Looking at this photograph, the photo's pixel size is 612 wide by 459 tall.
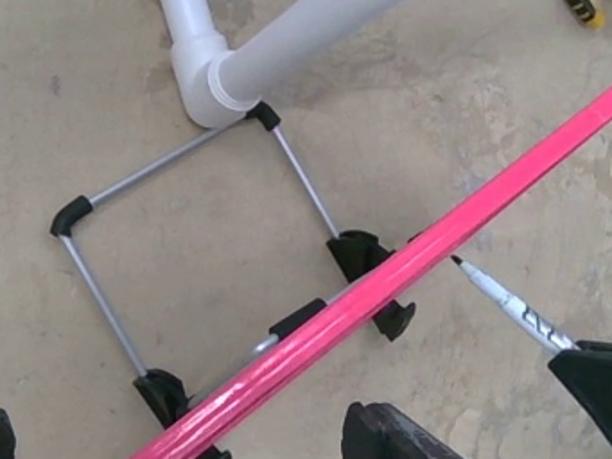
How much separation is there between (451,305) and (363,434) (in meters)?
0.40

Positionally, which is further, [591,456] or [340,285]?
[591,456]

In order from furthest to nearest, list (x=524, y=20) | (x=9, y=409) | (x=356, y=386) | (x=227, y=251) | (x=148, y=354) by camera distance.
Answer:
(x=524, y=20) > (x=356, y=386) > (x=227, y=251) > (x=148, y=354) > (x=9, y=409)

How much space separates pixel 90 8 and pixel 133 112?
0.06m

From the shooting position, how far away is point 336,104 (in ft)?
1.67

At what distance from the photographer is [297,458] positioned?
45.7cm

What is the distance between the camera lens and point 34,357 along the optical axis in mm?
389

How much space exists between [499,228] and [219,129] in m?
0.22

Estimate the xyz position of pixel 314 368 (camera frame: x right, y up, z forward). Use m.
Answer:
(0.004, -0.086, 0.471)

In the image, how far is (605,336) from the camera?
1.978ft

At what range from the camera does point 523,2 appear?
1.998 ft

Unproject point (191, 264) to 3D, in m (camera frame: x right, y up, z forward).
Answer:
(-0.067, -0.021, 0.442)

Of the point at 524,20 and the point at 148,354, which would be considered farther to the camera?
the point at 524,20

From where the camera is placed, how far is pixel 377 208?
1.686 ft

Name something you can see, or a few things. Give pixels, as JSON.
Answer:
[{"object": "wire stand", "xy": [166, 260]}]

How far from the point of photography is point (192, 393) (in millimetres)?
431

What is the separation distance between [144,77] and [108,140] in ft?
0.15

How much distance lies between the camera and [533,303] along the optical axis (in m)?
0.57
